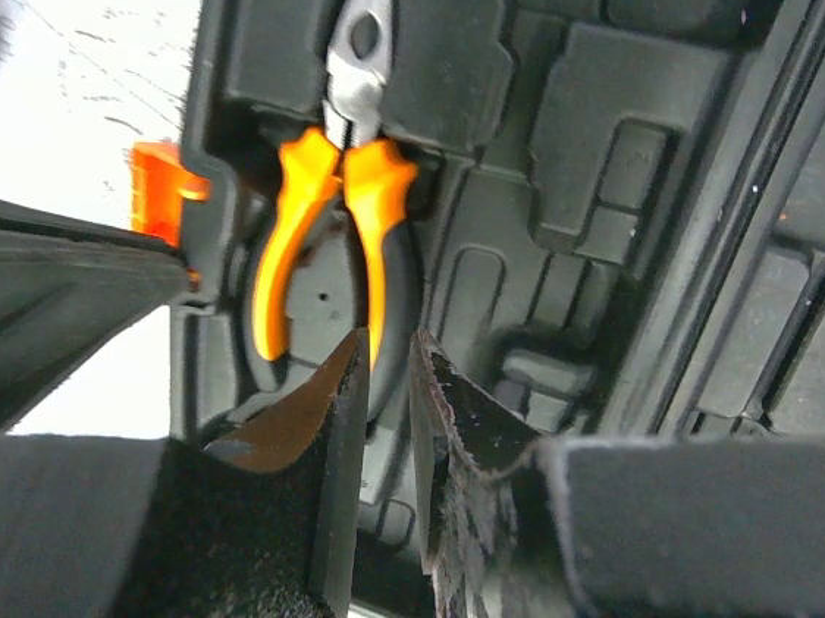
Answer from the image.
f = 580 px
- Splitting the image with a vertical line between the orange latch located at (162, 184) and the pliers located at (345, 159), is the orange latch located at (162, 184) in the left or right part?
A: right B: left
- B: left
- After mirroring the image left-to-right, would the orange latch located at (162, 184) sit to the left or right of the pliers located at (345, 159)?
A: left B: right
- B: right
